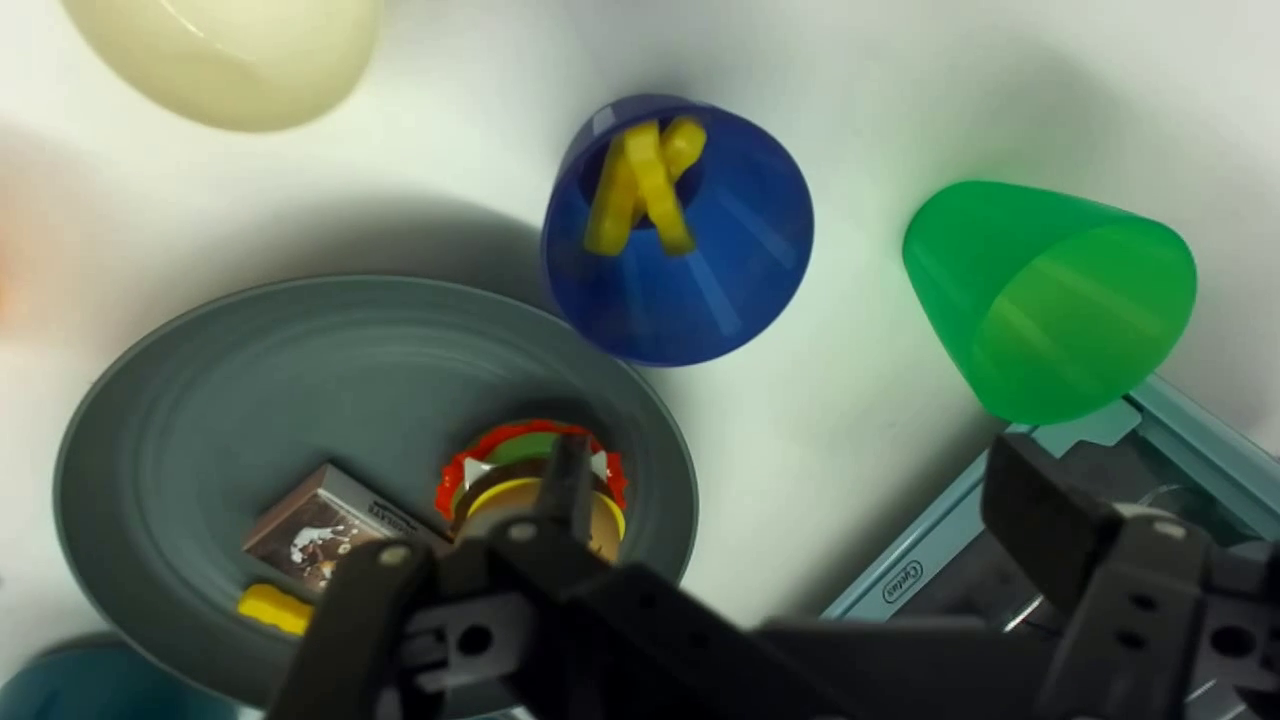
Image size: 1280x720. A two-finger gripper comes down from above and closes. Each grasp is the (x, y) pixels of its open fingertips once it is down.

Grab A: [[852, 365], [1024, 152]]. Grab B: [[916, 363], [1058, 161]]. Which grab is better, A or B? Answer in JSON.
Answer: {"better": "B", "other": "slips"}

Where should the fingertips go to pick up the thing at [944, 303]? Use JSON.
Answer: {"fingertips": [[929, 372], [1120, 176]]}

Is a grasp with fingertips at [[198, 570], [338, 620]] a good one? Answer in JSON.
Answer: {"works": true}

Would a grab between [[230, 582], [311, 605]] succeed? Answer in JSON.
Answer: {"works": true}

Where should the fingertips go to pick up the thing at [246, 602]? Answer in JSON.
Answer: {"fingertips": [[227, 585], [311, 608]]}

